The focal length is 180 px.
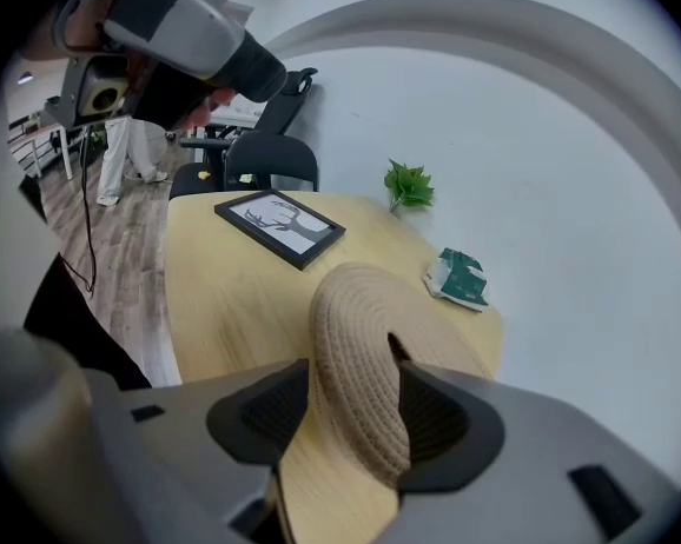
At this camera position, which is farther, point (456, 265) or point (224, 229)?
point (456, 265)

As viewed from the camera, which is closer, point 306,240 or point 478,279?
point 306,240

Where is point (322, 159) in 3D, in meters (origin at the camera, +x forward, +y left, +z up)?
(0.853, 0.103, 0.592)

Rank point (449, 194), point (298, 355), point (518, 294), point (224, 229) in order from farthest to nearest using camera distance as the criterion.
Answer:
point (449, 194), point (518, 294), point (224, 229), point (298, 355)

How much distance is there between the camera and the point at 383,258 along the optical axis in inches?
14.60

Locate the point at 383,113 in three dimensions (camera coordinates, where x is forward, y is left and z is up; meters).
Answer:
(0.540, -0.154, 0.609)

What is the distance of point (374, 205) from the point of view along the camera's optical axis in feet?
1.963

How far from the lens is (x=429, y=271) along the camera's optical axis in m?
0.351

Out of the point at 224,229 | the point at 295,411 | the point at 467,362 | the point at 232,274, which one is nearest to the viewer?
the point at 295,411

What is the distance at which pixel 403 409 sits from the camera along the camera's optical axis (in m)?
0.088

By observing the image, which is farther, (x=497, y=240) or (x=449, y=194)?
(x=449, y=194)

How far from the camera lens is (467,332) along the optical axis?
0.301 metres

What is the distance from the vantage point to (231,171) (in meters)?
0.627

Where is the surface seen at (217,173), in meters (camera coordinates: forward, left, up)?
(0.696, 0.583, 0.460)

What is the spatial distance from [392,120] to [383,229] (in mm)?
441

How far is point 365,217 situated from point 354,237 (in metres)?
0.138

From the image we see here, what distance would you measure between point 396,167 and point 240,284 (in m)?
0.591

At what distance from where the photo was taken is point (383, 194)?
2.073 feet

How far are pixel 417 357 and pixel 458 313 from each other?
0.279 meters

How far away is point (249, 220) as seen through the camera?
0.960 feet

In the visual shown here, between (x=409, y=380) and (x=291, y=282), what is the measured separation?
19.7cm

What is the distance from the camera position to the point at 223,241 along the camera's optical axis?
25.0 cm

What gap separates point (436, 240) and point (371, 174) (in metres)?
0.366
